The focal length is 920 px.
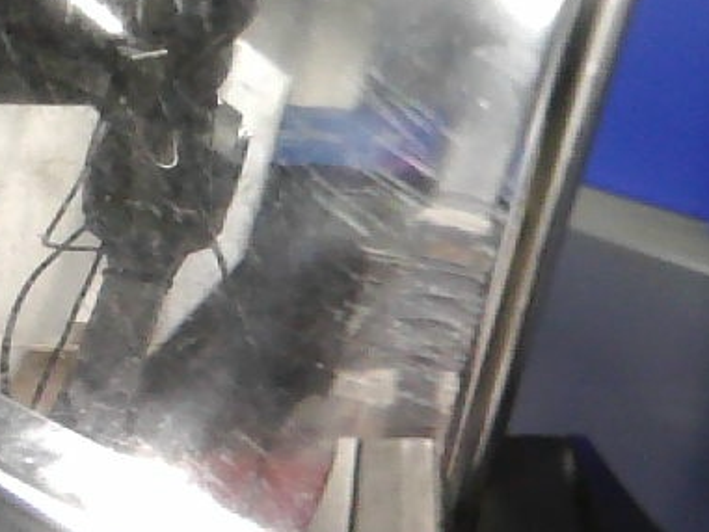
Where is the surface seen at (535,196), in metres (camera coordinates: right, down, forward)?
(0.020, -0.008, 0.101)

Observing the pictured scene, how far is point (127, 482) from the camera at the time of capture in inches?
6.81

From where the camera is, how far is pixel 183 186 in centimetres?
15.7

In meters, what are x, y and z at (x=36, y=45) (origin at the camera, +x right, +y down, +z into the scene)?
(-0.057, -0.040, 0.173)

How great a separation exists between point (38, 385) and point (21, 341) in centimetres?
1.0

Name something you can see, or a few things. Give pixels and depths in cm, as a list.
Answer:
- pan (321, 118): 13.9 cm

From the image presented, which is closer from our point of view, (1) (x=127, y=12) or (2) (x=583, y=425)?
(1) (x=127, y=12)

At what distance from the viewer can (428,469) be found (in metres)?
0.103

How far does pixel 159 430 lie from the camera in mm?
169

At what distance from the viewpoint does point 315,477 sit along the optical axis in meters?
0.150

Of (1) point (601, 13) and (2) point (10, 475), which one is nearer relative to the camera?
(1) point (601, 13)

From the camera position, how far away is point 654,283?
0.317 meters

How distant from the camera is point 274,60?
14.3 cm

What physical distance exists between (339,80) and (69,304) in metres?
0.075

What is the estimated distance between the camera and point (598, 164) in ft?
1.150

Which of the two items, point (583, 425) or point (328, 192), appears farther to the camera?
point (583, 425)

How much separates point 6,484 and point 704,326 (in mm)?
221

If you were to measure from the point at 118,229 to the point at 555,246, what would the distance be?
8.9 centimetres
